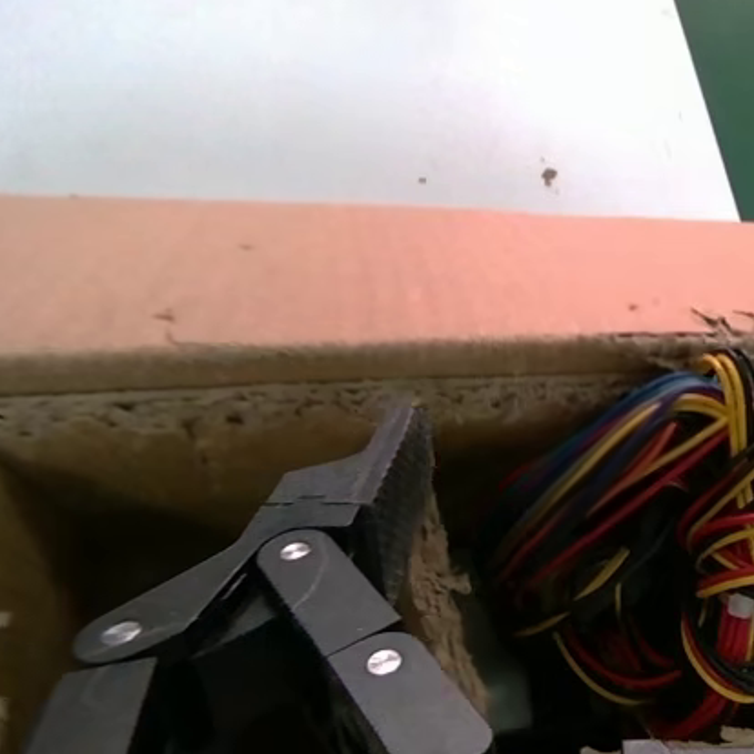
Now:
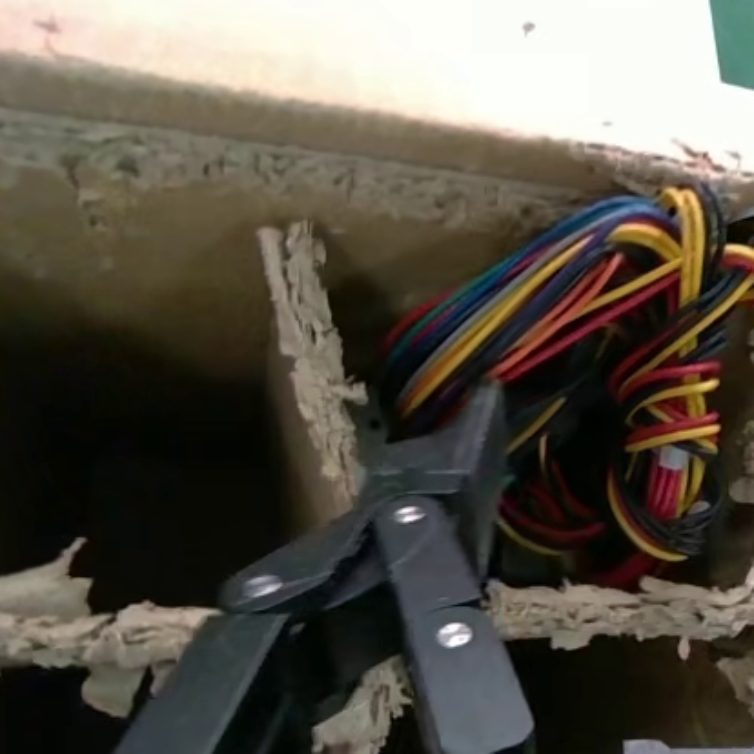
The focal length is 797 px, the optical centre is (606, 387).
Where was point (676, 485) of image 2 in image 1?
[745, 631]
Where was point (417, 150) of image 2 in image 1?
[473, 365]
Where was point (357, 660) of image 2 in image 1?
on the gripper
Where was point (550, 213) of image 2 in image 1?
[593, 397]
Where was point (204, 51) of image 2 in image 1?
[289, 314]
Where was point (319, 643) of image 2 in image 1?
on the gripper
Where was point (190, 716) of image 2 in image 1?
on the gripper
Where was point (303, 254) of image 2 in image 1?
hidden
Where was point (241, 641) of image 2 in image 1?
on the gripper
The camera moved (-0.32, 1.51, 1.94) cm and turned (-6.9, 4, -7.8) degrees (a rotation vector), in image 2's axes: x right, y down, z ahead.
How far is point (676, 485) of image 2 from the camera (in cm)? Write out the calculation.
Same point in image 1: (745, 631)
Lens distortion: small
Without the rotation = (745, 631) rotated by (6.9, -4, 7.8) degrees = (659, 540)
Shift in y = 540 − 485 = 55 px
Pixels from centre = 540 − 387 = 153 px
Depth = (focal length × move down − pixels from centre × move ahead) ÷ shift = (797 × 1.51 − 153 × 1.94) ÷ 55 = (1203.47 − 296.82) ÷ 55 = 906.65 ÷ 55 = 16.5 cm
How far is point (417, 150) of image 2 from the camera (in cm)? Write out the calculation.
Same point in image 1: (473, 365)
Lens distortion: small
Without the rotation = (473, 365) rotated by (6.9, -4, 7.8) degrees = (424, 245)
Shift in y = 245 − 150 = 95 px
Pixels from centre = 245 − 387 = -142 px
Depth = (focal length × move down − pixels from centre × move ahead) ÷ shift = (797 × 1.51 − (-142) × 1.94) ÷ 95 = (1203.47 − (-275.48)) ÷ 95 = 1478.95 ÷ 95 = 15.6 cm
